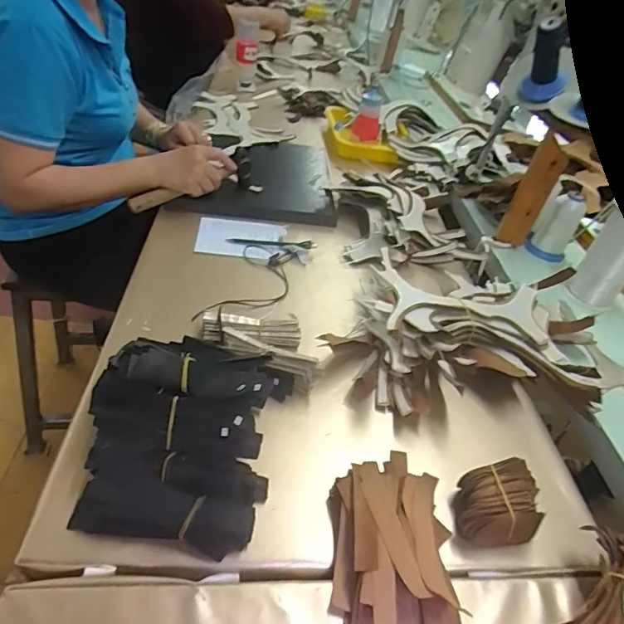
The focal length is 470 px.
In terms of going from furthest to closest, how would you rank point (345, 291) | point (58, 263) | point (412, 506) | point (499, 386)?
point (58, 263) > point (345, 291) > point (499, 386) > point (412, 506)

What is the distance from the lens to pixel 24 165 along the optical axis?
2.274ft

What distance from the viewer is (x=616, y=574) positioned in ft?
1.225

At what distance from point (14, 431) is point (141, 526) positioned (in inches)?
39.42

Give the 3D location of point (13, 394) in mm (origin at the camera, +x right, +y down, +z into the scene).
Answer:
(-779, 216, 1239)

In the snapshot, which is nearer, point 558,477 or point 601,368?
point 558,477

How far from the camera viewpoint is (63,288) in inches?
34.83

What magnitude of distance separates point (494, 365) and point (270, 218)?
44.1 centimetres

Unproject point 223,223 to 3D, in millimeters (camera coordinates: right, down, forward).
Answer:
(-146, -146, 783)

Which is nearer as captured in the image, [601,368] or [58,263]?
[601,368]

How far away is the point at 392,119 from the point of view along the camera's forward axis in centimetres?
112.3

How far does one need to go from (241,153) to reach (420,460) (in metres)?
0.576

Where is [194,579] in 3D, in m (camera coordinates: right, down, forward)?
(-0.095, 0.216, 0.383)

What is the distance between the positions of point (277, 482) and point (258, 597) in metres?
0.105

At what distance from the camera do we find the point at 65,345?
1.314 metres

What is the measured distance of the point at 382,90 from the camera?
1.464 m

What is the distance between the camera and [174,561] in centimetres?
39.3

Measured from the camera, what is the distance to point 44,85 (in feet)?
2.181

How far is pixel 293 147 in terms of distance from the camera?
103.6cm

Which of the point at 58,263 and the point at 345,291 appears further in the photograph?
the point at 58,263

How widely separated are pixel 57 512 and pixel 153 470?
0.271ft

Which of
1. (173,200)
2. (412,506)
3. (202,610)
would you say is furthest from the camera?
(173,200)

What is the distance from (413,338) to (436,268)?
0.247m
